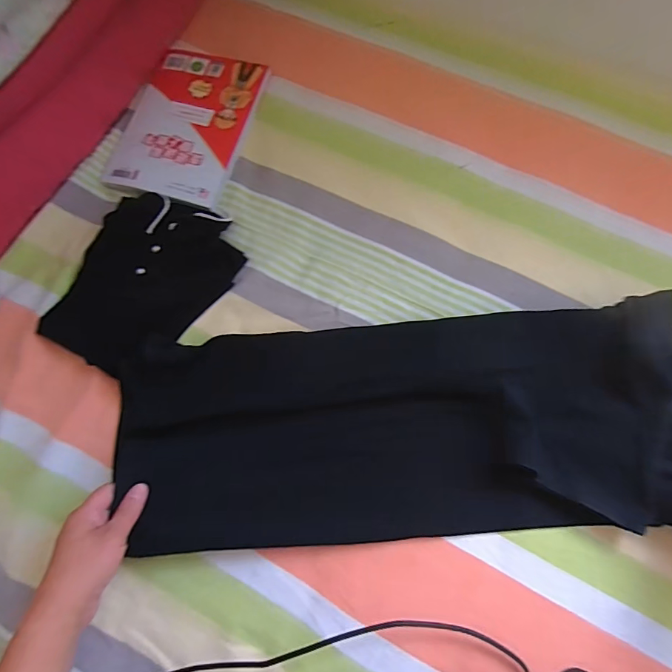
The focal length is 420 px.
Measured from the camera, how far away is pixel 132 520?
42.6 centimetres

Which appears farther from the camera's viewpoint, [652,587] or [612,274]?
[612,274]

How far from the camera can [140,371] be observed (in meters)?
0.491

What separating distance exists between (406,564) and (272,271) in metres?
0.375

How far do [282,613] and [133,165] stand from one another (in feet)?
1.935

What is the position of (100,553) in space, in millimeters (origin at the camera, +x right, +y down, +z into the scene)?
(-218, 202, 386)

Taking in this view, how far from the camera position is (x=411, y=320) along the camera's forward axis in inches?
20.51

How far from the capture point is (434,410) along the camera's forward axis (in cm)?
54.2

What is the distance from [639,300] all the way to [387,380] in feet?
0.983

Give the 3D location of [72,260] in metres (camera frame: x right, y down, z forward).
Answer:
(-0.351, -0.101, 0.556)

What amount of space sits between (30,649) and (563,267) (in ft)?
2.124

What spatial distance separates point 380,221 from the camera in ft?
1.800

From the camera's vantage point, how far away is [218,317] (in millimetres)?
527

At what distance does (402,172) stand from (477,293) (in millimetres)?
188

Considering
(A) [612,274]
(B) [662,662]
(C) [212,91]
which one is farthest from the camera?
(C) [212,91]

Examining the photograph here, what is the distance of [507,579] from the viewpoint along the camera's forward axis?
17.63 inches

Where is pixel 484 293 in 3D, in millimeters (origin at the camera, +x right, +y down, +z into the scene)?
(186, -53, 523)

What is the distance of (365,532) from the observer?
50.7 centimetres

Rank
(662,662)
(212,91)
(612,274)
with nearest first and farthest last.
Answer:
(662,662) → (612,274) → (212,91)

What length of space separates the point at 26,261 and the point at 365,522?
554 mm

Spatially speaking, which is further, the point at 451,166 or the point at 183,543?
the point at 451,166

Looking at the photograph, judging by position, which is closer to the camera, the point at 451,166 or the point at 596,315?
the point at 596,315

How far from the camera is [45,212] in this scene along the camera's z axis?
0.566 m
